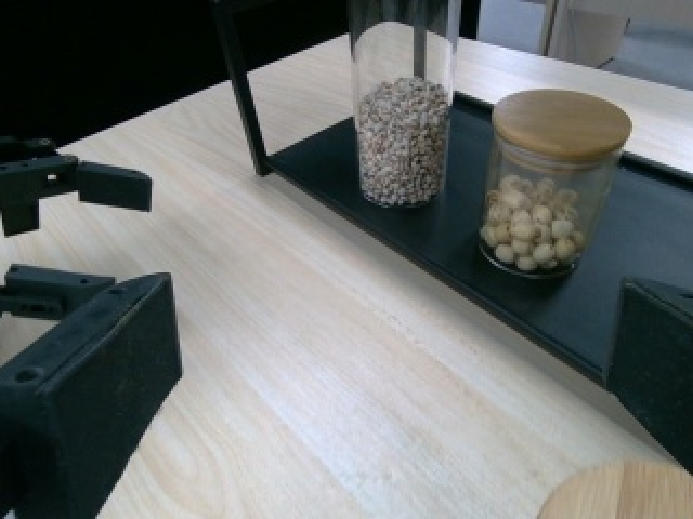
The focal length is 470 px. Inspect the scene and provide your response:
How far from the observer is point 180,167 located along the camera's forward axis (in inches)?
17.51

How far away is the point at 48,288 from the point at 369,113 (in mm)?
220

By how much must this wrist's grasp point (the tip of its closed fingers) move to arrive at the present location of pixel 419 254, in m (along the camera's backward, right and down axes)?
(-0.201, 0.039, -0.010)

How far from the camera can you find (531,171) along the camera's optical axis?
10.18 inches

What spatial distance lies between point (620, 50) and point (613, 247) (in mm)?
2176

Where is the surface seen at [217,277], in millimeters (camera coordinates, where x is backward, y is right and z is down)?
(-332, -91, 13)

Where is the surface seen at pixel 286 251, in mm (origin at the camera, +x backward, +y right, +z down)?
(-346, -44, -6)

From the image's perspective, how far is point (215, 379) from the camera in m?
0.269

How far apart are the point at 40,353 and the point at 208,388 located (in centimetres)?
21.4

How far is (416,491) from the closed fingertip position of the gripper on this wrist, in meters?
0.146

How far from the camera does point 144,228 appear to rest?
0.382 m

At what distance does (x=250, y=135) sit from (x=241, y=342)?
0.190 meters

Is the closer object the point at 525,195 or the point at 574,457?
the point at 574,457

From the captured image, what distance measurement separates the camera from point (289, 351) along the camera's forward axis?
280 mm

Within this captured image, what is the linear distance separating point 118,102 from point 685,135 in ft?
2.366

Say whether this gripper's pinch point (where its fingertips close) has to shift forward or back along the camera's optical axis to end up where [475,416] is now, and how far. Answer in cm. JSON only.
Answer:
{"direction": "forward", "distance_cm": 12.8}

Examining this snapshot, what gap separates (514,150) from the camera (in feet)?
0.843

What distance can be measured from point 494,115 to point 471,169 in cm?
12.6

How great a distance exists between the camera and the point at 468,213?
350 millimetres

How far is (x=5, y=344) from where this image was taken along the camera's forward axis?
29.8cm

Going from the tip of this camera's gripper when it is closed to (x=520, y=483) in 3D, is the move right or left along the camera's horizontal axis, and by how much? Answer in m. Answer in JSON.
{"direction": "right", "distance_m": 0.071}

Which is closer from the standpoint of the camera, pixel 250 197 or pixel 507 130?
pixel 507 130

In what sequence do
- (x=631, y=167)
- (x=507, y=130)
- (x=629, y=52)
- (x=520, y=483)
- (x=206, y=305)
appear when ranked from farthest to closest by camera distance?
(x=629, y=52) → (x=631, y=167) → (x=206, y=305) → (x=507, y=130) → (x=520, y=483)

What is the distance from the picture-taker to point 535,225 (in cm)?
27.8

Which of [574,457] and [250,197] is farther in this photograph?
[250,197]

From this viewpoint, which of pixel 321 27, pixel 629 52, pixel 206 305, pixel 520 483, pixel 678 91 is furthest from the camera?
pixel 629 52

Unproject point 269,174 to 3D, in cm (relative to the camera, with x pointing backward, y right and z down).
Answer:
(-42.5, -6.9, -7.7)
